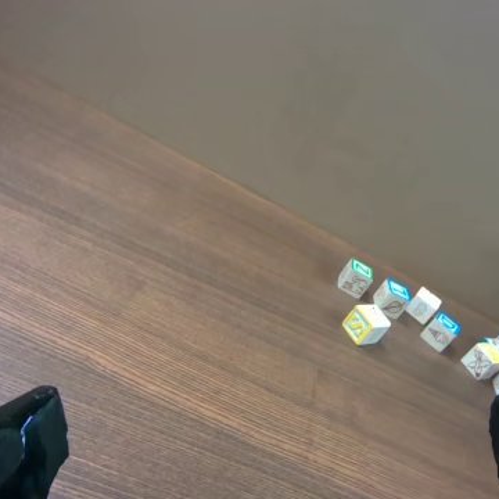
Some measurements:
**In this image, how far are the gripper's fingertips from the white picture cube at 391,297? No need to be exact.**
17 inches

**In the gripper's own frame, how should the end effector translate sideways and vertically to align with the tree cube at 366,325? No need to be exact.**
3 inches to the right; 7 inches down

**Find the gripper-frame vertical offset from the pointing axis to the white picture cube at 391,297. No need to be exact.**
8 inches down

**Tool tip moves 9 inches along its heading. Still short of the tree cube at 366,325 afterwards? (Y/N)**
Y

